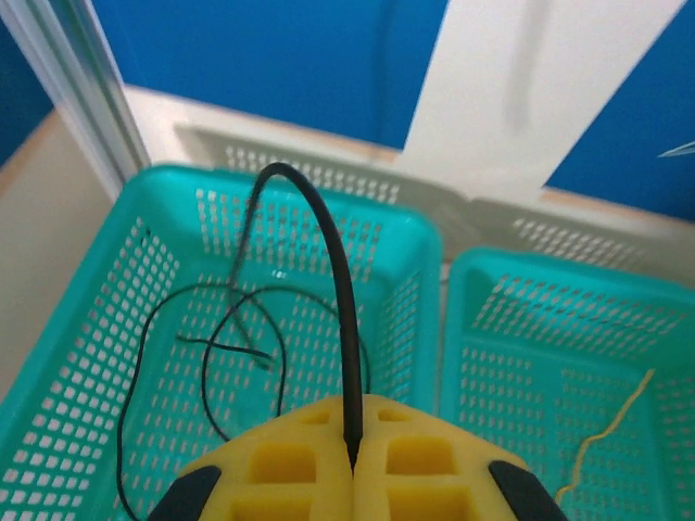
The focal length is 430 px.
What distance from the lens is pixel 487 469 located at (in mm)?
62

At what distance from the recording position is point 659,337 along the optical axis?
0.385 metres

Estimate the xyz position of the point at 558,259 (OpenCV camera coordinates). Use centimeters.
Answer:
(17.6, 0.0, 35.5)

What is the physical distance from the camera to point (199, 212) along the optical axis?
38.5 centimetres

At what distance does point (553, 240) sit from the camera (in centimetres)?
41.9

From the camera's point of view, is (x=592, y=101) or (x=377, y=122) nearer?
(x=592, y=101)

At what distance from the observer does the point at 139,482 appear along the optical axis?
0.329 m

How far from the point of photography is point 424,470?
0.073 metres

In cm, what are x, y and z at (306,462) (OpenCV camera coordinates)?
(-0.7, 3.5, 7.3)

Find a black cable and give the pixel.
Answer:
[333,241]

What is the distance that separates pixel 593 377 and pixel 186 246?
415mm

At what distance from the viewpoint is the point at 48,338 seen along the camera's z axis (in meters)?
0.278

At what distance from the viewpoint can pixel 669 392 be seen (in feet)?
1.280

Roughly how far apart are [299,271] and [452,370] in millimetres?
188

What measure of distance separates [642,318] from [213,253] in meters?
0.399

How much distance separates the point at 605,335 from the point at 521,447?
0.131 meters

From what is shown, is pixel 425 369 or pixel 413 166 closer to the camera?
pixel 425 369

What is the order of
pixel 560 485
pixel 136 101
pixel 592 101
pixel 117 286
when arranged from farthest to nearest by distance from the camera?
1. pixel 136 101
2. pixel 560 485
3. pixel 117 286
4. pixel 592 101
